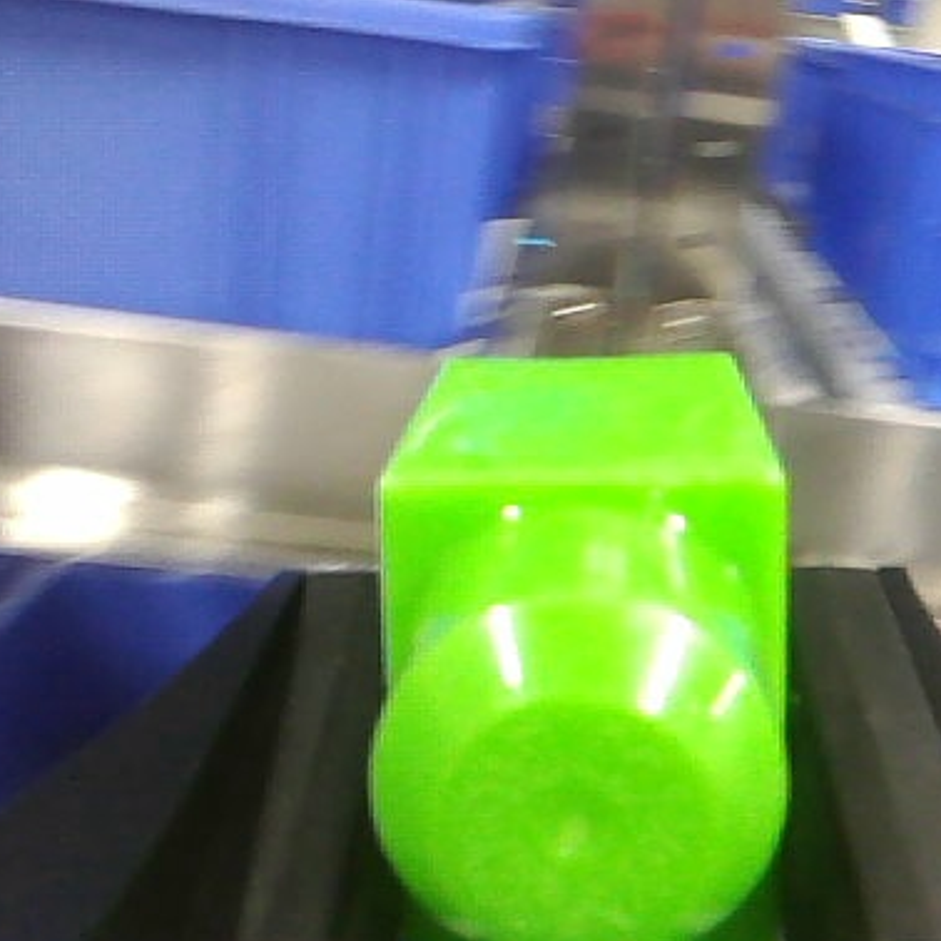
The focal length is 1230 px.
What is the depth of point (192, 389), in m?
0.52
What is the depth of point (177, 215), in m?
0.53
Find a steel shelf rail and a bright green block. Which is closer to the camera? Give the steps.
Steel shelf rail: at (51, 434), depth: about 52.7 cm
Bright green block: at (581, 718), depth: about 8.2 cm
Comparison: 8.2 < 52.7
Closer: bright green block
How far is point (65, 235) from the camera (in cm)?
53.4
